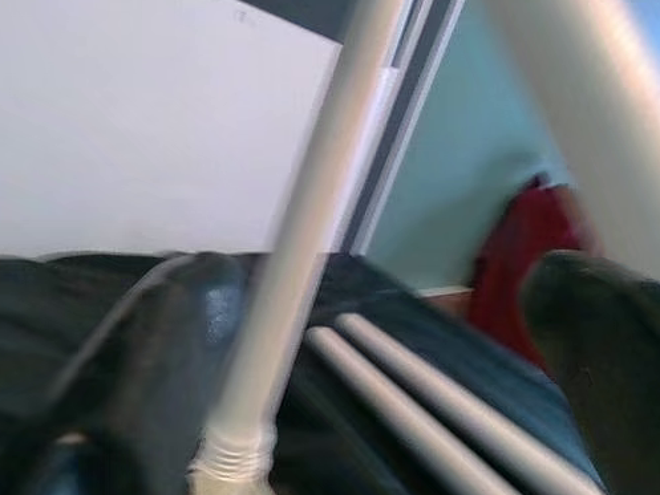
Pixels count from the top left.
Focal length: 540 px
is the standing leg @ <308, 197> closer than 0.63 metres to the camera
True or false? true
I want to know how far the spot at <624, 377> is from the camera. 7.2 centimetres
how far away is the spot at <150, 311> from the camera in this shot 7.2 centimetres
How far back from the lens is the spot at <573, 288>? 8.7 centimetres
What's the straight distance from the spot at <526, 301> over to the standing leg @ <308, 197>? 20.3 centimetres
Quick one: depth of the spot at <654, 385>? 6.7 centimetres
